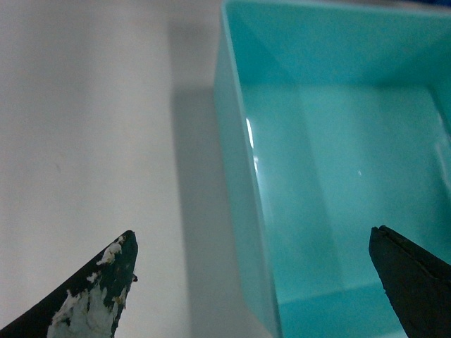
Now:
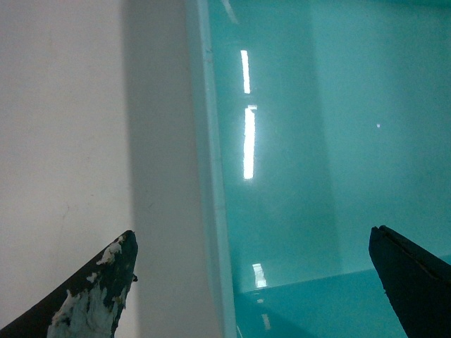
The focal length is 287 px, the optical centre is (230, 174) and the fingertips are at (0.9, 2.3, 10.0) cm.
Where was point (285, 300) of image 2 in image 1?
[300, 311]
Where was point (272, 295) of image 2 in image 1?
[289, 308]
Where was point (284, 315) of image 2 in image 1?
[299, 322]
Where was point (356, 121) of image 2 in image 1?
[342, 169]
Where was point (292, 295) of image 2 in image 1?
[306, 307]
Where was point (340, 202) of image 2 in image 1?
[336, 231]
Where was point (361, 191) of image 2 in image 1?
[351, 222]
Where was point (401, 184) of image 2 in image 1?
[381, 215]
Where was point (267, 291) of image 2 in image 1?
[287, 305]
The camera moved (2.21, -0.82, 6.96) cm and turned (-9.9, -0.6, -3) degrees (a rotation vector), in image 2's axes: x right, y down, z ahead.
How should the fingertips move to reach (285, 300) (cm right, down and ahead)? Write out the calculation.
In image 1: (300, 311)
Lens distortion: small
Without the rotation = (300, 311) rotated by (9.9, 0.6, 3) degrees = (293, 258)
Parallax in y = 258 - 300 = -42 px
Pixels from centre = 258 - 174 = 84 px
Depth = (focal length · move down - pixels from centre · move ahead) / parallax = (287 · (-0.82) - 84 · 6.96) / (-42) = (-235.34 - 584.64) / (-42) = -819.98 / (-42) = 19.5 cm
Right of the camera = (x - centre x) · depth / focal length = (285 - 230) · 19.5 / 287 = 3.7 cm
Down from the camera = (y - centre y) · depth / focal length = (300 - 174) · 19.5 / 287 = 8.6 cm
From the fingertips = (right, down, depth) - fingertips = (3.7, 8.6, 19.5) - (0.9, 2.3, 10.0) = (2.8, 6.3, 9.5) cm
Between the fingers? no
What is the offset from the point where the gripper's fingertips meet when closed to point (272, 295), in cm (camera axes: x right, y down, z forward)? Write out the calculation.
In image 1: (289, 308)
Lens distortion: small
Without the rotation = (289, 308) rotated by (9.9, 0.6, 3) degrees = (283, 255)
Parallax in y = 255 - 295 = -40 px
Pixels from centre = 255 - 174 = 81 px
Depth = (focal length · move down - pixels from centre · move ahead) / parallax = (287 · (-0.82) - 81 · 6.96) / (-40) = (-235.34 - 563.76) / (-40) = -799.1 / (-40) = 20.0 cm
Right of the camera = (x - centre x) · depth / focal length = (272 - 230) · 20.0 / 287 = 2.9 cm
Down from the camera = (y - centre y) · depth / focal length = (295 - 174) · 20.0 / 287 = 8.4 cm
From the fingertips = (right, down, depth) - fingertips = (2.9, 8.4, 20.0) - (0.9, 2.3, 10.0) = (2.0, 6.1, 10.0) cm
Between the fingers? no
